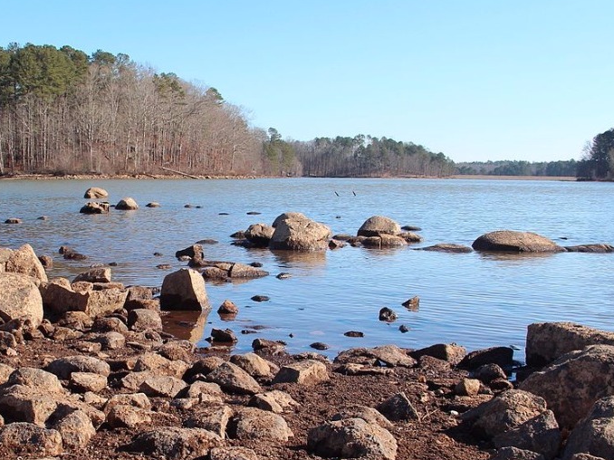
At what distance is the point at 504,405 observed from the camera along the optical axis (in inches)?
241

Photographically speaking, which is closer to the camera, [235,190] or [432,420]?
[432,420]

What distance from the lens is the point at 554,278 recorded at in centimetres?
1839

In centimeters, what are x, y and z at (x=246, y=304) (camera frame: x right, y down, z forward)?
(-117, 145, 1408)

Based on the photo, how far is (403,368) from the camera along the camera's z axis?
9.16 m

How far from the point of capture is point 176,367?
26.6 ft

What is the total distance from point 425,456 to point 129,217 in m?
31.8

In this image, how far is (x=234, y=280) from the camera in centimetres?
1720

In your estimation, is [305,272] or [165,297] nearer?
[165,297]

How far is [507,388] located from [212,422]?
12.3 ft

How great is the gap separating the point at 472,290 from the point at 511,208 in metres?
40.1

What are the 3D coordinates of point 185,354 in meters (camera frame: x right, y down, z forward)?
(-1.54, 1.57, 9.18)

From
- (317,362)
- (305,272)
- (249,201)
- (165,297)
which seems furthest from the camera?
(249,201)

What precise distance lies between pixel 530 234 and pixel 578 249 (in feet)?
5.56

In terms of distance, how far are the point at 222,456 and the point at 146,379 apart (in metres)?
2.16

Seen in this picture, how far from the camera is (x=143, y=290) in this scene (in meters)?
13.9

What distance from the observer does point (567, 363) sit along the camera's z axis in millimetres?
6848

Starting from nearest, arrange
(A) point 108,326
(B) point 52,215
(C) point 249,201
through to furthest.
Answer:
(A) point 108,326
(B) point 52,215
(C) point 249,201

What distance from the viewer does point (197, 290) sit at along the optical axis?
1323 centimetres

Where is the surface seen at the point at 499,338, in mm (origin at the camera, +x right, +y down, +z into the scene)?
(3000, 1687, 11386)

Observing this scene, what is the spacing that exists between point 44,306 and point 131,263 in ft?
26.5

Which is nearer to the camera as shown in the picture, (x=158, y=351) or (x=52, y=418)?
(x=52, y=418)

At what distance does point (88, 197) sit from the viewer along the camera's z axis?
4737cm
